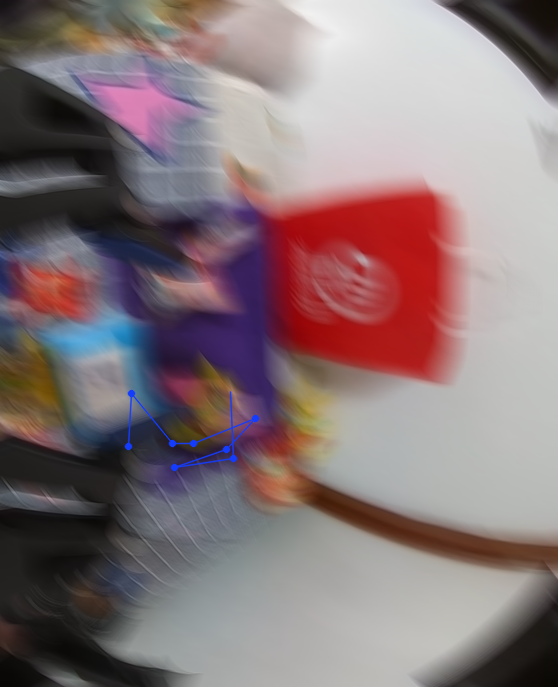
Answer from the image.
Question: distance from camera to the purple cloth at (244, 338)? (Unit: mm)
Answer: 391 millimetres

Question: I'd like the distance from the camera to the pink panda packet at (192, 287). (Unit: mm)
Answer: 255 millimetres

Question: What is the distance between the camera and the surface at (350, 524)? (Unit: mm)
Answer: 543 millimetres

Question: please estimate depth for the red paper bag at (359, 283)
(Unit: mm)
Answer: 299 millimetres

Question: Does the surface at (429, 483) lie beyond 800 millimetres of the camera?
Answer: No

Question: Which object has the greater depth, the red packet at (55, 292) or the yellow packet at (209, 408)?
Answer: The yellow packet

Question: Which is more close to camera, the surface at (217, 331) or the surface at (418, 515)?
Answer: The surface at (217, 331)

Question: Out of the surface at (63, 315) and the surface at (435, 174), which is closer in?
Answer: The surface at (63, 315)

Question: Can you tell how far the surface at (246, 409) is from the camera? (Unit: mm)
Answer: 397 millimetres

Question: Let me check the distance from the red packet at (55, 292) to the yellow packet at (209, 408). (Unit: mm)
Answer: 219 millimetres

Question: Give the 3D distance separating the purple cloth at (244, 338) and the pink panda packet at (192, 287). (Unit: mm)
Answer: 152 millimetres

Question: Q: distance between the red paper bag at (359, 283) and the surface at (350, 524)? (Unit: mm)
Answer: 623 millimetres

